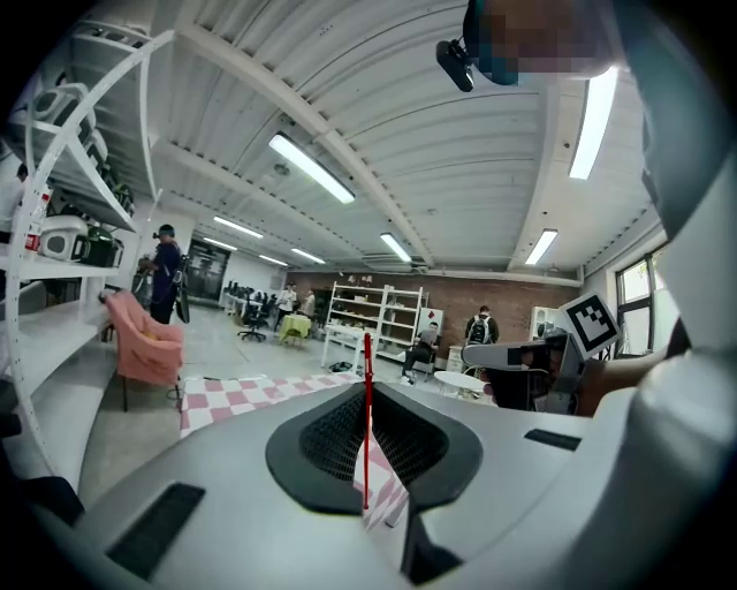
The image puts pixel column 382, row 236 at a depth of 10 ft.
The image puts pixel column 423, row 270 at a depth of 15 ft.
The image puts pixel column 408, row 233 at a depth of 10 ft.
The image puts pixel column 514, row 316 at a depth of 11 ft.
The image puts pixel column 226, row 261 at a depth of 17 ft.
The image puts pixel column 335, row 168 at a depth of 7 ft.
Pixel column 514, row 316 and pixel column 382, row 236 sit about 12 ft from each other.
